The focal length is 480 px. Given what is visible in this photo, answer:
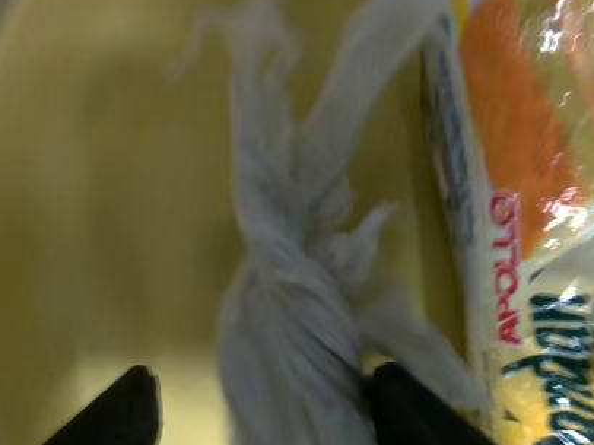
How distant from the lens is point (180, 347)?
3.87 inches

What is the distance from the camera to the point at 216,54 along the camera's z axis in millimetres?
87

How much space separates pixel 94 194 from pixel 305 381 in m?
0.058

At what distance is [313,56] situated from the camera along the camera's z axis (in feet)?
0.285

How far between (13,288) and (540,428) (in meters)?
0.118

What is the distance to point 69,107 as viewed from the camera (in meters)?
0.093

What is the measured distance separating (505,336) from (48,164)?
104 millimetres

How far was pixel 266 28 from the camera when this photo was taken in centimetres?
9.1

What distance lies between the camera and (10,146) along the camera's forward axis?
9.2 cm

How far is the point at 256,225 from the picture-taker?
0.287 feet

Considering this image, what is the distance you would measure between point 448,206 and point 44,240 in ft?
0.277

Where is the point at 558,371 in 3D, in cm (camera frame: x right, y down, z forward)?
(5.6, 3.2, 10.6)

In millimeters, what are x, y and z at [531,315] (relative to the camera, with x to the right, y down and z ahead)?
(50, 20, 105)

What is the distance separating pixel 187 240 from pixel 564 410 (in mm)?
89

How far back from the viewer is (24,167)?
9.4cm

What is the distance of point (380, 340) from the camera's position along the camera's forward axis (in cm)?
9.1

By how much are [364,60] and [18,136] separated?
7.0cm

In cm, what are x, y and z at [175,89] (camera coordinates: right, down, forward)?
(-2.3, -2.5, 8.9)
